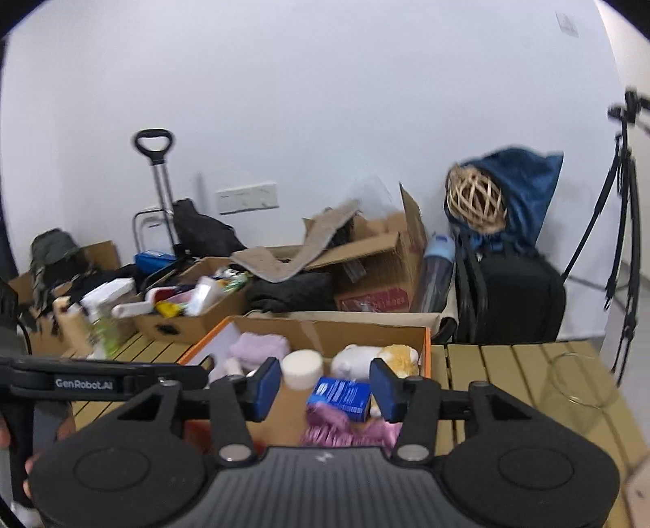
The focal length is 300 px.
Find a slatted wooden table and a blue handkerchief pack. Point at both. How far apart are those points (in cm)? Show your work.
Slatted wooden table: at (500, 366), depth ≈ 39.8 cm
Blue handkerchief pack: at (341, 395), depth ≈ 36.3 cm
Gap across the image ≈ 24.7 cm
Depth gap = 39.8 − 36.3 = 3.5 cm
Total distance = √(gap across the image² + depth gap²) = √(24.7² + 3.5²) = 24.9 cm
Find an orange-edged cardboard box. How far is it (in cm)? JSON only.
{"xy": [427, 345], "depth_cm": 36.4}
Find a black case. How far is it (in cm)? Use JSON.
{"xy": [512, 297], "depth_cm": 59.5}
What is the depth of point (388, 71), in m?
0.762
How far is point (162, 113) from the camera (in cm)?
96.6
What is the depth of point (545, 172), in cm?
60.7
